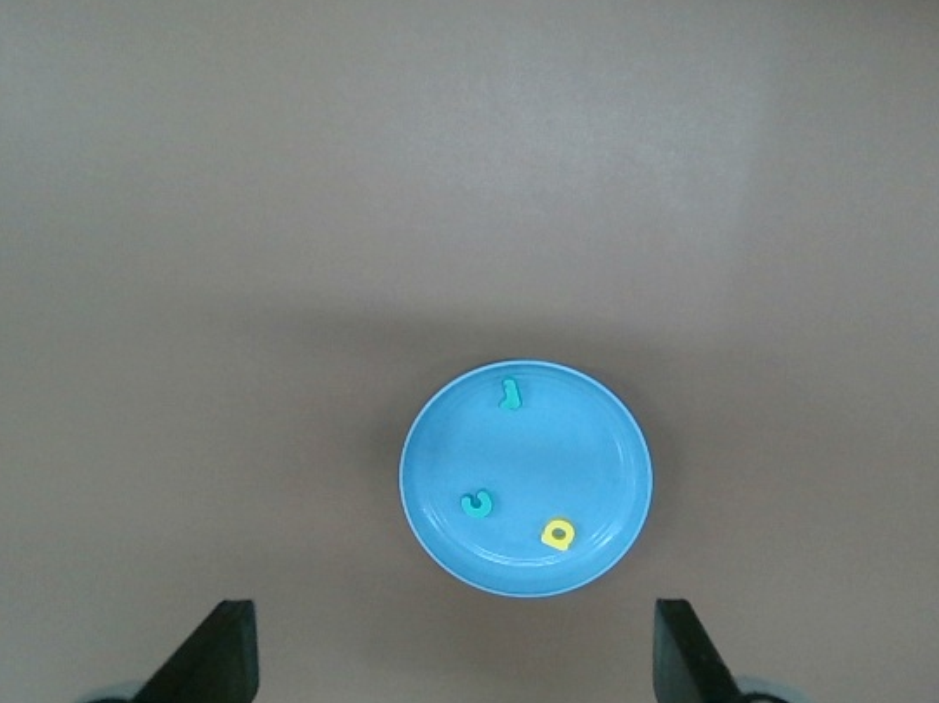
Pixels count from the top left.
(1) Say whether the arm needs to shift left or right to align with the blue plate at (608, 440). Use a full sentence.
Solution: In the photo, the blue plate at (608, 440) is found to the right of the gripper.
(2) How deep is the blue plate at (608, 440) relative to the fingertips, in the gripper's pointing direction? [millimetres] Use a full sentence.
Solution: For the fingertips to be even with the blue plate at (608, 440), the arm must advance 373 mm.
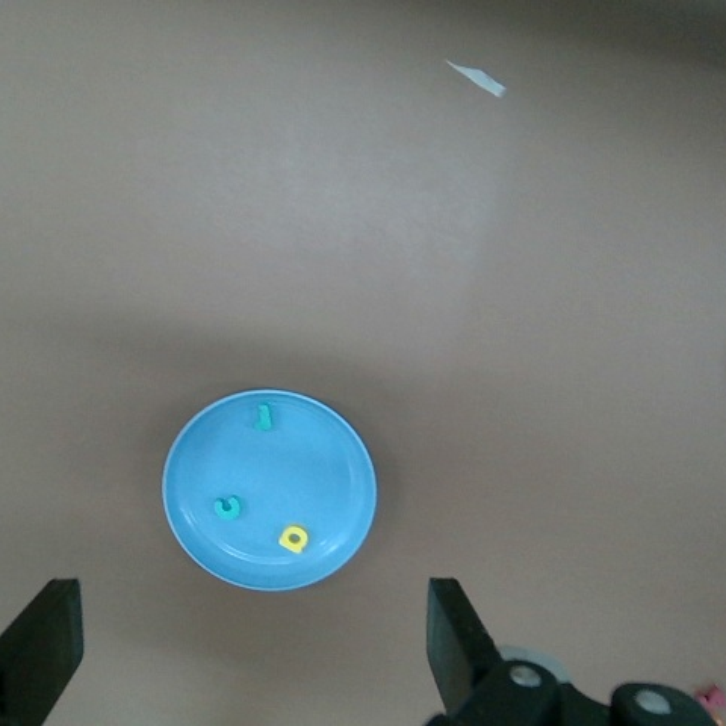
(3) Say whether the arm needs to shift left or right to align with the blue plate at (313, 462). Use a full sentence.
Solution: In the photo, the blue plate at (313, 462) is found to the right of the gripper.
(4) How deep is the blue plate at (313, 462) relative to the fingertips, in the gripper's pointing direction? [millimetres] Use a full sentence.
Solution: For the fingertips to be even with the blue plate at (313, 462), the arm must advance 391 mm.
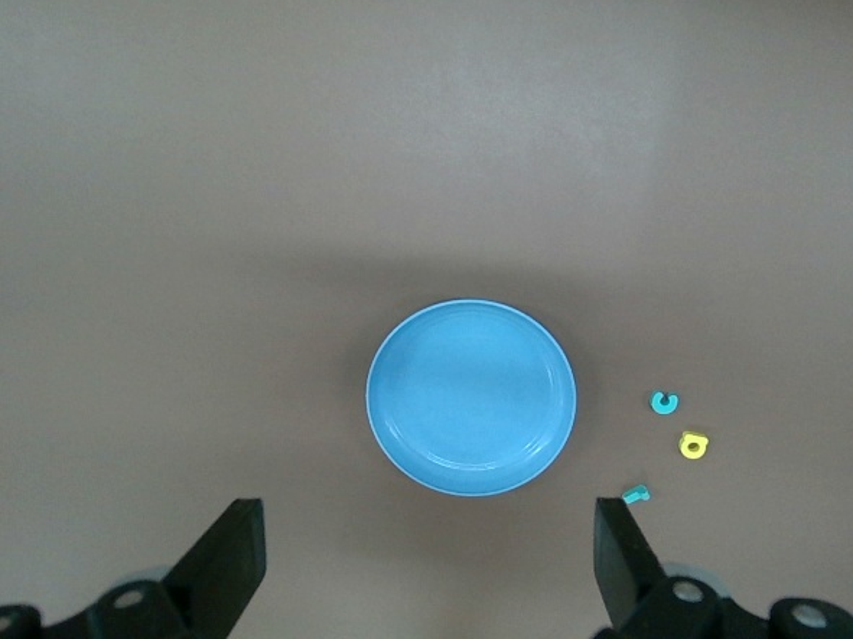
(5) Say whether the arm needs to shift left or right to align with the blue plate at (471, 397). Use a full sentence.
Solution: In the photo, the blue plate at (471, 397) is found to the right of the gripper.
(6) How deep is the blue plate at (471, 397) relative to the fingertips, in the gripper's pointing direction? [millimetres] Use a full sentence.
Solution: For the fingertips to be even with the blue plate at (471, 397), the arm must advance 380 mm.
